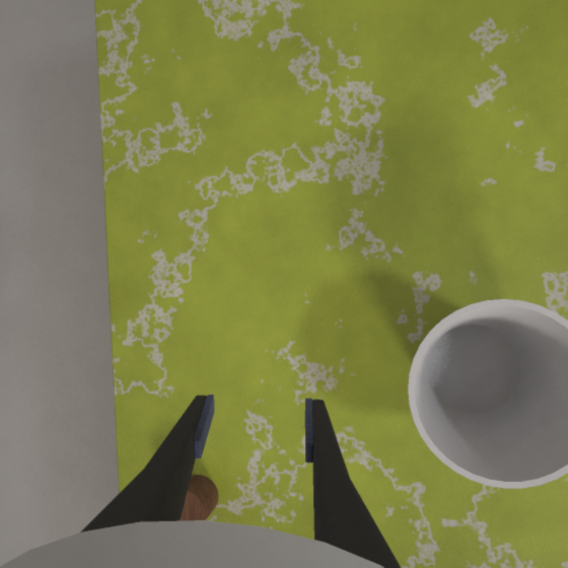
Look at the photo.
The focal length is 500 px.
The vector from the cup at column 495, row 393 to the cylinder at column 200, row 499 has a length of 19.9 cm.
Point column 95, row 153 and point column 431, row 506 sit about 122.1 cm from each other.
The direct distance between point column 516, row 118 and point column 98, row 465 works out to 125.6 cm.
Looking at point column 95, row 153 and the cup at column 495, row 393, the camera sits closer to the cup at column 495, row 393.
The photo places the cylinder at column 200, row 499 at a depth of 32.0 cm.
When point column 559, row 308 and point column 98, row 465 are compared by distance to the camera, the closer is point column 559, row 308.
